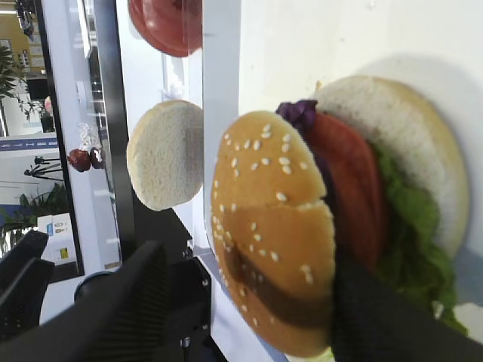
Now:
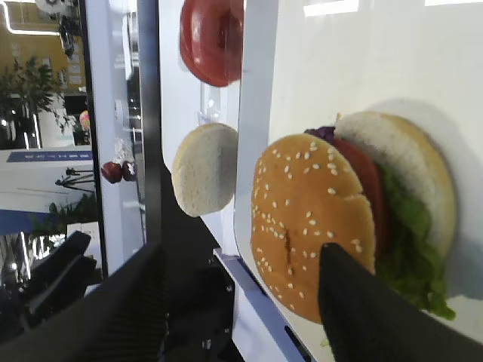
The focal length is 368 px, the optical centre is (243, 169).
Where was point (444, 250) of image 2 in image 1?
[453, 250]
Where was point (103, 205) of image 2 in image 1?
[73, 195]
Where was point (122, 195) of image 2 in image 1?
[93, 184]
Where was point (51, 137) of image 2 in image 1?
[17, 125]
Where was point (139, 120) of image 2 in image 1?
[103, 103]
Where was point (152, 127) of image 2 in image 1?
[116, 110]
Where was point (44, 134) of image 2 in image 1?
[9, 122]
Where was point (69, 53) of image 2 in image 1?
[28, 33]
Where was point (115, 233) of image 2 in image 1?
[88, 223]
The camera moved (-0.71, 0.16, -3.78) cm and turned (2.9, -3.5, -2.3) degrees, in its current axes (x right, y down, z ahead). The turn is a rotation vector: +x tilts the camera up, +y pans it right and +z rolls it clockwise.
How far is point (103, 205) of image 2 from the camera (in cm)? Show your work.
In image 1: (73, 195)
Lens distortion: small
Without the rotation = (73, 195) rotated by (-2.9, 3.5, 2.3) degrees = (98, 207)
Parallax in x = 98 − 103 = -5 px, too small to triangulate
Depth by eye ≈ 167.3 cm
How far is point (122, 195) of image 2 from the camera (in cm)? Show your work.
In image 1: (93, 184)
Lens distortion: small
Without the rotation = (93, 184) rotated by (-2.9, 3.5, 2.3) degrees = (117, 197)
Parallax in x = 117 − 122 = -5 px, too small to triangulate
Depth by eye ≈ 167.0 cm
